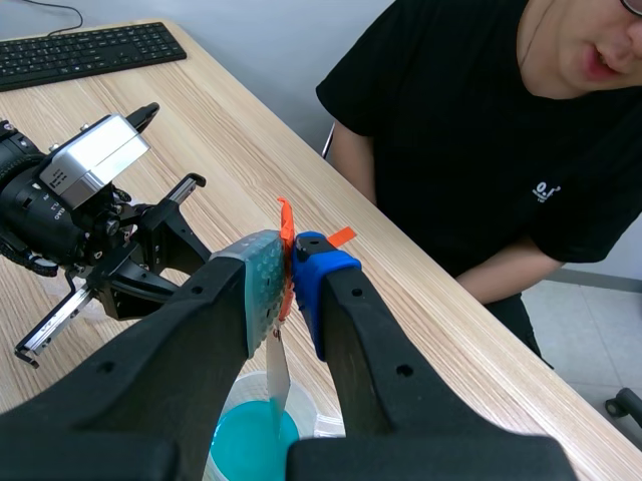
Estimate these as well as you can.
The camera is 42.7 cm above the tabletop.
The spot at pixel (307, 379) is 0.0 cm above the tabletop.
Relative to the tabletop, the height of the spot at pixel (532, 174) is 11.4 cm.
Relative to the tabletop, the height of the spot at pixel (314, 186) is 0.0 cm.
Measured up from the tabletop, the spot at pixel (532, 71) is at 23.5 cm.
